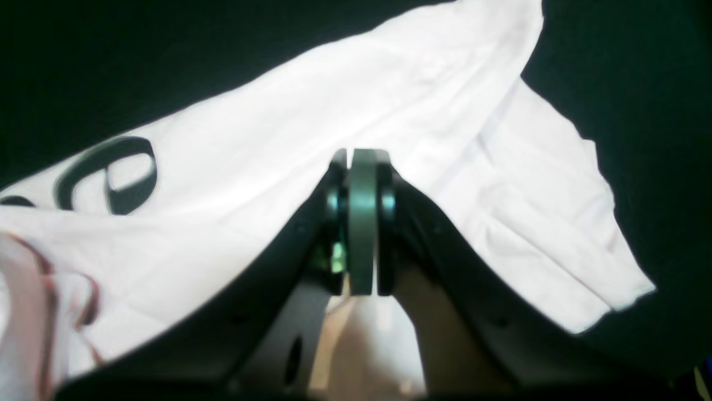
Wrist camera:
Operator: I want to know how far the shirt seen at <343, 103> is from the camera.
A) 14.5 inches
B) 10.1 inches
C) 21.0 inches
D) 7.0 inches
Robot: D) 7.0 inches
Operator: does the sleeve seen at <558, 226> sit closer to the lens than pixel <523, 322> does
A) Yes
B) No
Robot: B) No
Operator: The sleeve seen at <558, 226> and the shirt seen at <343, 103>: distance?
A) 8.3 inches
B) 3.1 inches
C) 5.1 inches
D) 1.9 inches
Robot: C) 5.1 inches
Operator: the depth at pixel <635, 90>?
A) 1.6 inches
B) 2.7 inches
C) 7.3 inches
D) 4.4 inches
Robot: C) 7.3 inches
Operator: Estimate how far from the lens pixel <101, 281> is.
A) 3.4 inches
B) 6.6 inches
Robot: B) 6.6 inches
